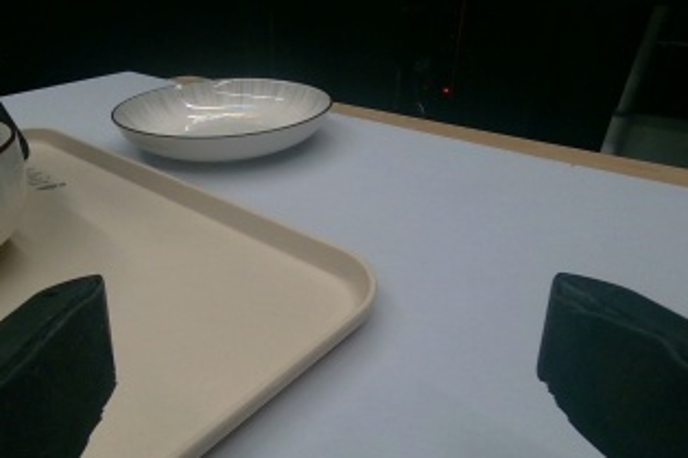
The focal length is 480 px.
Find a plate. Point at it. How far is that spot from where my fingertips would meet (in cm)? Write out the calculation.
Where the fingertips would meet: pixel (318, 289), depth: about 11.2 cm
Plate: pixel (221, 114), depth: about 45.0 cm
Forward = object depth - fingertip depth = 45.0 - 11.2 = 33.8 cm
Right of the fingertips: about -6.5 cm
Down from the fingertips: about -14.6 cm
Straight-line distance = sqrt(forward^2 + right^2 + down^2) = sqrt(33.8^2 + (-6.5)^2 + (-14.6)^2) = 37.4 cm
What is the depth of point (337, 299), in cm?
21.2
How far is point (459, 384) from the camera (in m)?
0.173
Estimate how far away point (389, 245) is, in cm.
25.5
